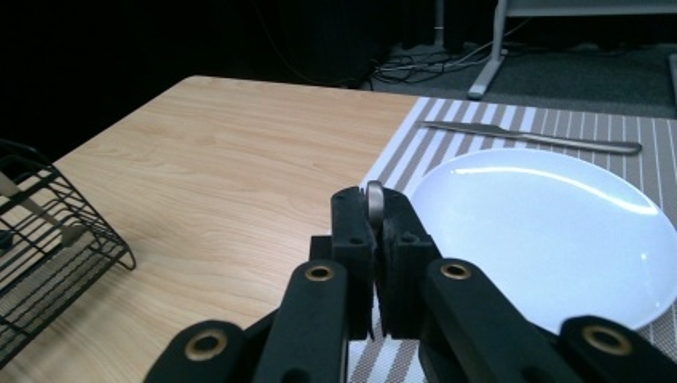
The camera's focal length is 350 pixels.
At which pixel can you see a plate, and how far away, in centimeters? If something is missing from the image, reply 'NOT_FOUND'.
(551, 232), 29 cm
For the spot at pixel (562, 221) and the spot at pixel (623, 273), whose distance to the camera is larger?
the spot at pixel (562, 221)
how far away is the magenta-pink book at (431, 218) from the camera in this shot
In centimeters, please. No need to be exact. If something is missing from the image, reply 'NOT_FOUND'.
NOT_FOUND
